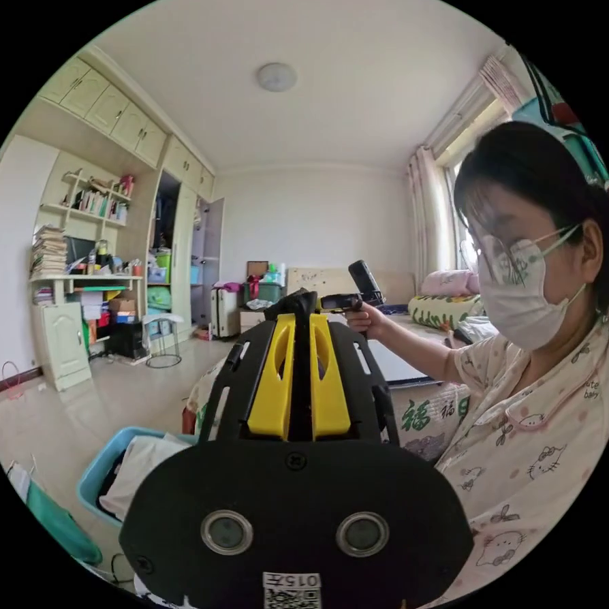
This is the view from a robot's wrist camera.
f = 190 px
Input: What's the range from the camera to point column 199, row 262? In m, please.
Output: 3.67 meters
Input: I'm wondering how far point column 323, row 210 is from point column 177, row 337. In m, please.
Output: 3.67 meters
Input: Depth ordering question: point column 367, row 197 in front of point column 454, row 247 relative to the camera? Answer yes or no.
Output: No
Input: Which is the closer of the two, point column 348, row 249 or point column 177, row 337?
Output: Point column 177, row 337
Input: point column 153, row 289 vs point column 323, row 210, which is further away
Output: Point column 323, row 210
